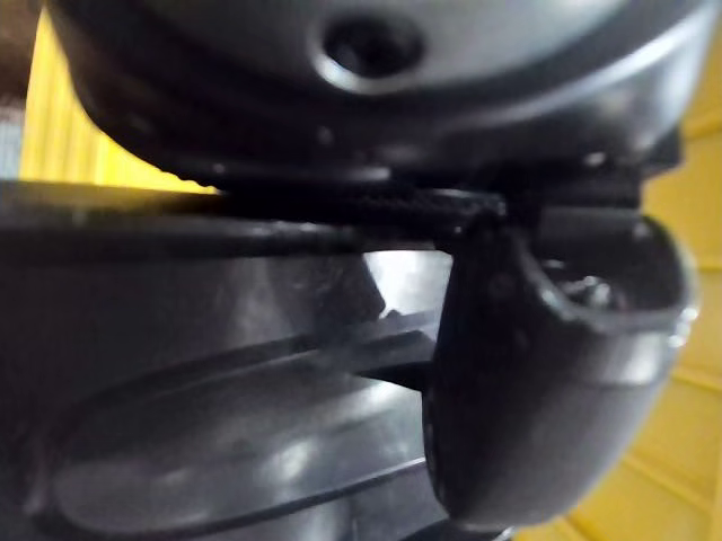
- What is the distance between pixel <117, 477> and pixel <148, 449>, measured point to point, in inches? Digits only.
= 0.4
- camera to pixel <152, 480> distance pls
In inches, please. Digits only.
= 3.4
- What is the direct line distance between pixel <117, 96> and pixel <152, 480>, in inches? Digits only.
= 3.4
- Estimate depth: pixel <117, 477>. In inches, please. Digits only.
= 3.3
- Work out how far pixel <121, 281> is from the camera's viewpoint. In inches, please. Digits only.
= 2.7
